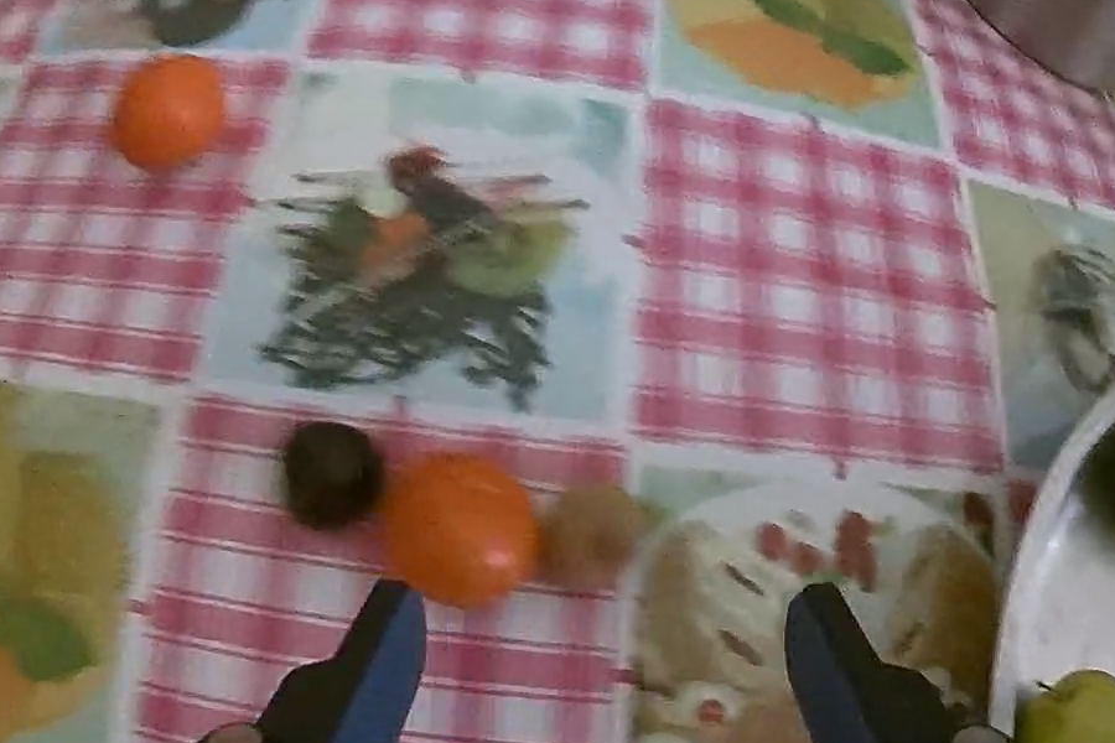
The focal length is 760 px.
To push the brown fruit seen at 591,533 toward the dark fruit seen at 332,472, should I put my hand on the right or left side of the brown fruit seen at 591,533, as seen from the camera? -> right
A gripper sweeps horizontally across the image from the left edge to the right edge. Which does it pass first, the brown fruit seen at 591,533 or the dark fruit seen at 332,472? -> the dark fruit
